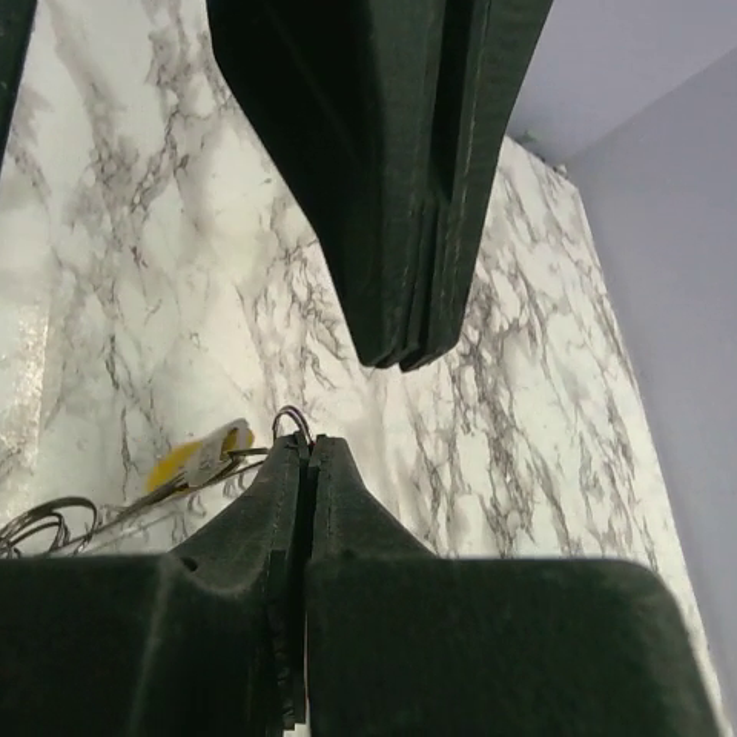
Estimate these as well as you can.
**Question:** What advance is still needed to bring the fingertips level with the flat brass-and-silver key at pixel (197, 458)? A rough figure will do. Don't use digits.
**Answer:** three inches

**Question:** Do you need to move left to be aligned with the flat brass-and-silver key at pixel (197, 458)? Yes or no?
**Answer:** yes

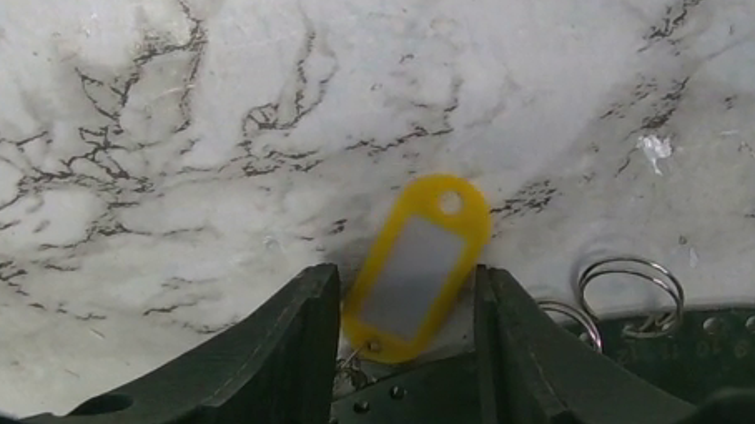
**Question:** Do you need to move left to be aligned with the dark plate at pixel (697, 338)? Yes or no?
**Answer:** no

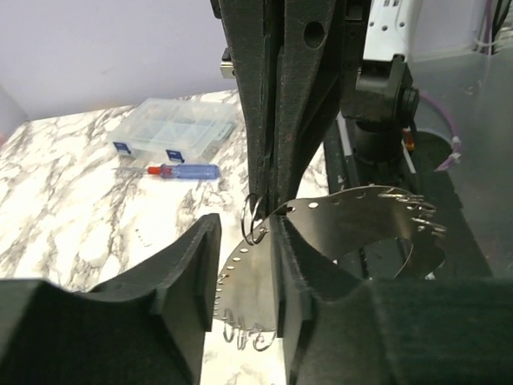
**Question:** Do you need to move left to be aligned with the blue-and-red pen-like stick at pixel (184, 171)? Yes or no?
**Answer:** yes

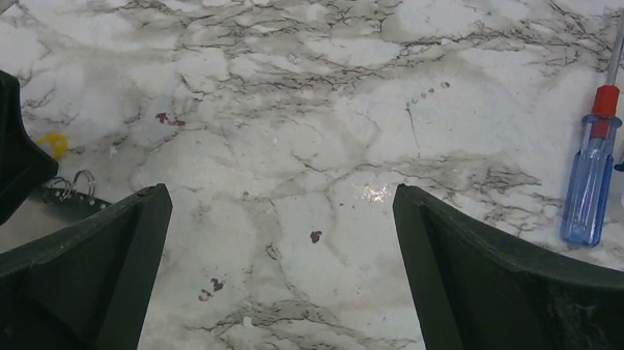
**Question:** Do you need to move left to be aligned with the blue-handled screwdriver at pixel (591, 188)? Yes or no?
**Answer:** no

